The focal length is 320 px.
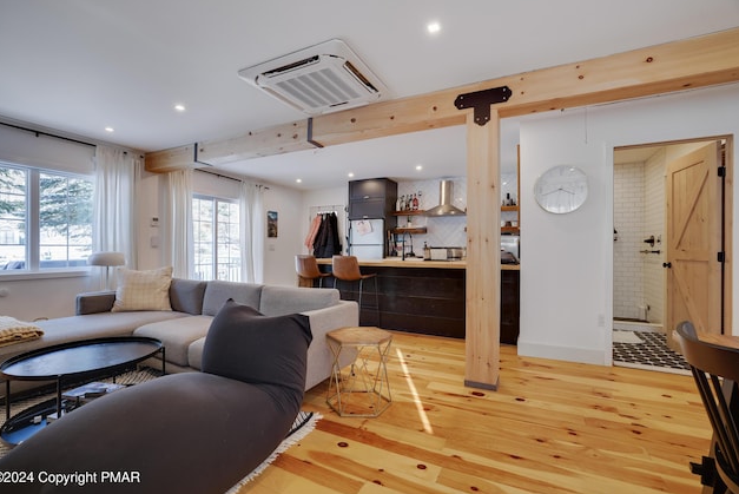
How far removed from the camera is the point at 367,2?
70.1 inches

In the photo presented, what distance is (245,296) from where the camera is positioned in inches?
121

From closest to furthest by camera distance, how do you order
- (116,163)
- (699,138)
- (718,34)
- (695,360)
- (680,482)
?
(695,360) → (680,482) → (718,34) → (699,138) → (116,163)

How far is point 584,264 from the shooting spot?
3148mm

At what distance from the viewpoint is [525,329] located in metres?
3.40

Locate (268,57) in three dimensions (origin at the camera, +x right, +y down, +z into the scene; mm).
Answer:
(-735, -1375, 2307)

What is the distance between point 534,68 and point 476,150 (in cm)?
70

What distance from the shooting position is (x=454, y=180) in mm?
6199

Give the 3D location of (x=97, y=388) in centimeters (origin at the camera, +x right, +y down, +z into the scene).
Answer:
(-179, 93, 208)

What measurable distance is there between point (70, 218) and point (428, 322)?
473cm

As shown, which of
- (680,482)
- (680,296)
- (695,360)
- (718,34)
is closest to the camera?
(695,360)

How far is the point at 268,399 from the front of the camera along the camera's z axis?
4.94 feet

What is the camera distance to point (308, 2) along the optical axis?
178 centimetres

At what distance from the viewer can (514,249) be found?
5352 mm

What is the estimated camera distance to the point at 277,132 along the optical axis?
3.61 metres

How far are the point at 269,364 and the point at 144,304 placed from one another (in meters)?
2.59

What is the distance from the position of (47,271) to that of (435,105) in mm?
4677

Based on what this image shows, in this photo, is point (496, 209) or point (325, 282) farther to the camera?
point (325, 282)

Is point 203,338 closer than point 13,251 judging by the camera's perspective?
Yes

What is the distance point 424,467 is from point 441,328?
2566 mm

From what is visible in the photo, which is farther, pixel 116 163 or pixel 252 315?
pixel 116 163

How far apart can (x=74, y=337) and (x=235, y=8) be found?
2.67 meters

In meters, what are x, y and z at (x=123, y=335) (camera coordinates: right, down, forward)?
(-2.15, 0.77, 2.76)
